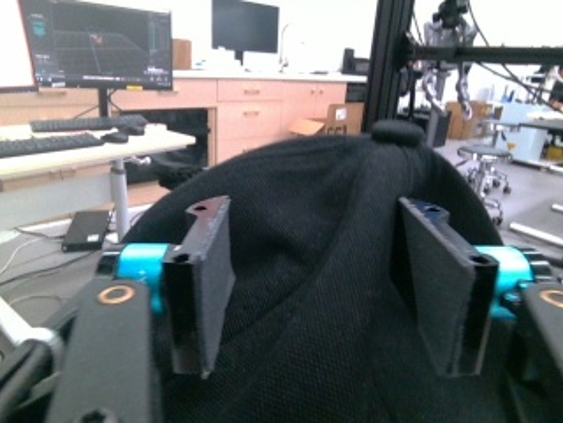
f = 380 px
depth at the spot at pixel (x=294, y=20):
3.26 m
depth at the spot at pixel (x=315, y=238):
0.12 m
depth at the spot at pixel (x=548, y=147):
4.23 m
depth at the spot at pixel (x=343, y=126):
3.01 m
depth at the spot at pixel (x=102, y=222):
2.12 m
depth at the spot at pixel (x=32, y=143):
1.16 m
